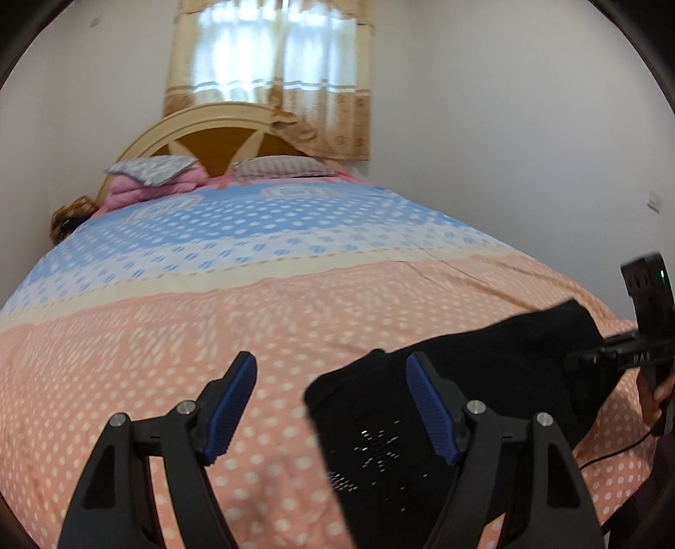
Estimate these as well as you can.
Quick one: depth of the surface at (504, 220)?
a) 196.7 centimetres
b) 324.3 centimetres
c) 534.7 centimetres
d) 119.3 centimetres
d
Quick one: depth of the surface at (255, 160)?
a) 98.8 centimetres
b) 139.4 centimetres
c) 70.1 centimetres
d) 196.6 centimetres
b
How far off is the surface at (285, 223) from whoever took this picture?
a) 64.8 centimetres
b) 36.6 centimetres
a
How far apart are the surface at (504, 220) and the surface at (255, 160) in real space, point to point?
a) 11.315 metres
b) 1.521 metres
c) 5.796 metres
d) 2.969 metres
b
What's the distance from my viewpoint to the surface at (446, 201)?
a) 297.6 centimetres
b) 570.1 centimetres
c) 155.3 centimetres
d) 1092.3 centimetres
c
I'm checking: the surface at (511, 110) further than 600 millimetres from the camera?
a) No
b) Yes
b
